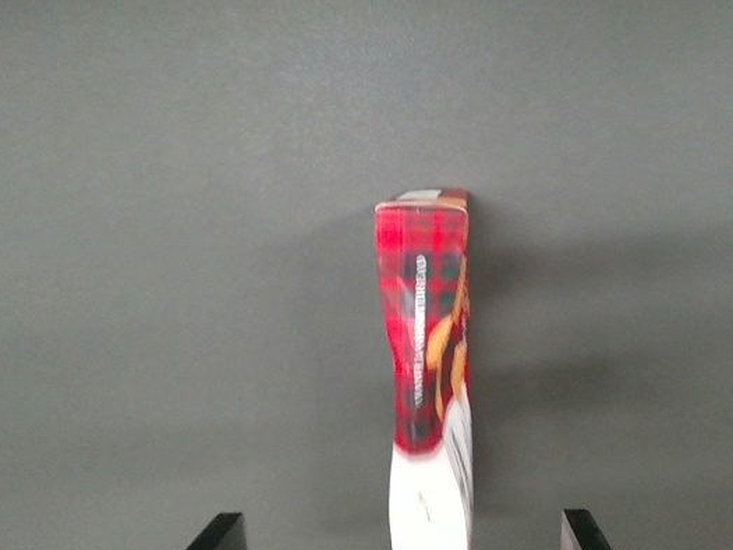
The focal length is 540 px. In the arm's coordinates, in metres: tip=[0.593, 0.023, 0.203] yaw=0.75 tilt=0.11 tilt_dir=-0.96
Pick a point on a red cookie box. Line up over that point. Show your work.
Red cookie box: at (429, 390)
Spot straight below the gripper: (415, 397)
Error right in the picture: about 0.006 m
Error up in the picture: about 0.002 m
Picture right, in the arm's axes = (cos(yaw), sin(yaw)) = (cos(0.75), sin(0.75)) = (0.732, 0.682)
Picture up, in the arm's axes = (-sin(yaw), cos(yaw)) = (-0.682, 0.732)
Move = error right * picture right + error up * picture up = 0.006 * (0.732, 0.682) + 0.002 * (-0.682, 0.732) = (0.003, 0.006) m
Goal = tip + move = (0.593, 0.023) + (0.003, 0.006) = (0.596, 0.029) m
Length of the move = sqrt(0.003^2 + 0.006^2) = 0.007 m
Lined up to begin with (within 0.02 m)? 0.007 < 0.02, so yes
